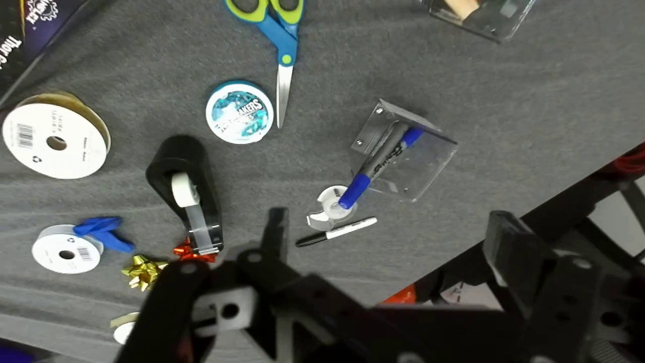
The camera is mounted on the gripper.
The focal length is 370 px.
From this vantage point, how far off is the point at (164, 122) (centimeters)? approximately 44.4 cm
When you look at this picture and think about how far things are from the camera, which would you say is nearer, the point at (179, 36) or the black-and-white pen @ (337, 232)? the point at (179, 36)
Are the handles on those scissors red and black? No, the scissor handles are blue and lime green.
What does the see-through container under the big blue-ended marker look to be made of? It looks like clear plastic.
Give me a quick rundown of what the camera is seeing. A grey cloth surface holds craft and gift-wrap supplies, including ribbon spools, bows, a tape dispenser, scissors and markers. Black gripper parts show along the bottom of the frame, and there's some darker clutter past the edge of the cloth on the right.
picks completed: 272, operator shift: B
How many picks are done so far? 272 picks have been completed.
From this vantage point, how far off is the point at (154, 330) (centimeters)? approximately 8.3 cm
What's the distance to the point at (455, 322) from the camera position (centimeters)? approximately 9.1 cm
